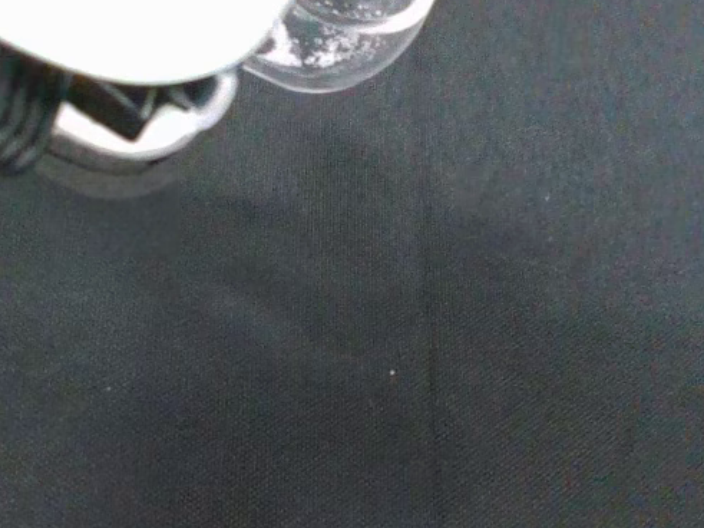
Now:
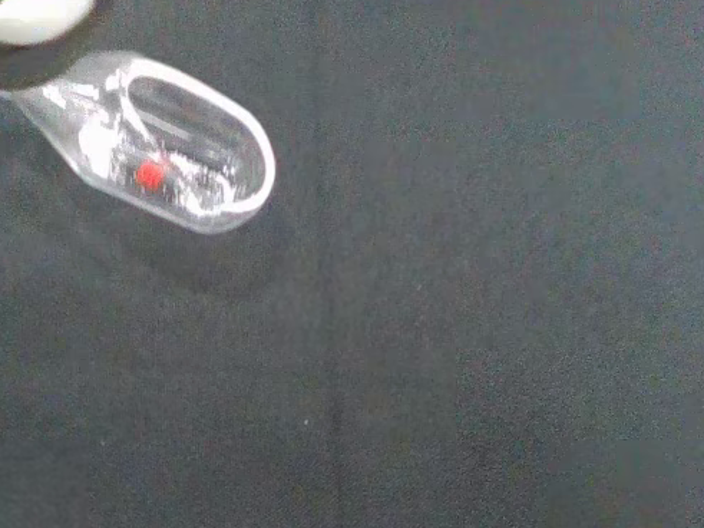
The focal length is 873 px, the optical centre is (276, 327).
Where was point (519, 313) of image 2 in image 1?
[674, 235]
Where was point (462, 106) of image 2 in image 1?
out of view
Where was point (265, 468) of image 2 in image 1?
[328, 431]
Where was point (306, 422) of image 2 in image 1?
[384, 370]
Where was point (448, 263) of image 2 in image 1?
[581, 162]
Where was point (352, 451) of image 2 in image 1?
[446, 413]
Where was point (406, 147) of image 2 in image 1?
[530, 3]
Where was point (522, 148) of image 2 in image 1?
[681, 16]
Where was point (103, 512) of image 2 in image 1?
[101, 484]
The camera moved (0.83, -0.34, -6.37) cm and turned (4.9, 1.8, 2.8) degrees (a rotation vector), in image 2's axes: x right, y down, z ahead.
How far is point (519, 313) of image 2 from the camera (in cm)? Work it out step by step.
Match in image 1: (674, 235)
Lens distortion: small
With the camera's turn undone = (674, 235) rotated by (-4.9, -1.8, -2.8) degrees = (636, 292)
Parallax in x = 636 - 519 = 117 px
Pixels from centre = 636 - 276 = 360 px
Depth = (focal length * move right - pixels from centre * move ahead) / parallax = (873 * 0.83 - 360 * (-6.37)) / 117 = (724.59 - (-2293.2)) / 117 = 3017.79 / 117 = 25.8 cm
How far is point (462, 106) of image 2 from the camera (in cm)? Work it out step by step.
Match in image 1: out of view, so can't triangulate
Estimated depth: about 29.5 cm
